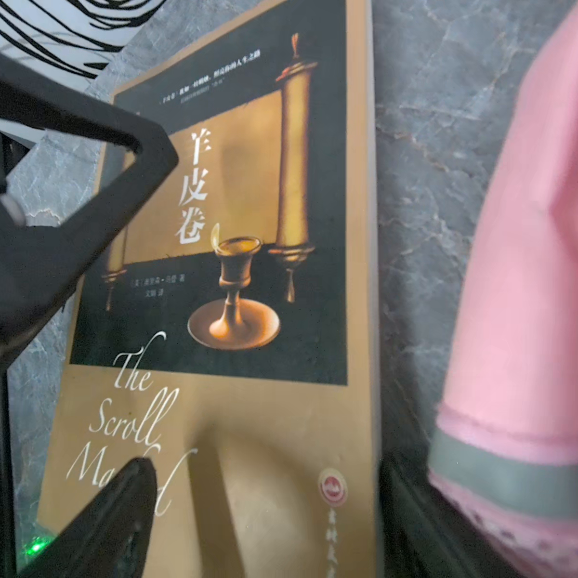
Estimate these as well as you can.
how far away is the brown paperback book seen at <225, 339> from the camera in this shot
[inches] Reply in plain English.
4.4 inches or so.
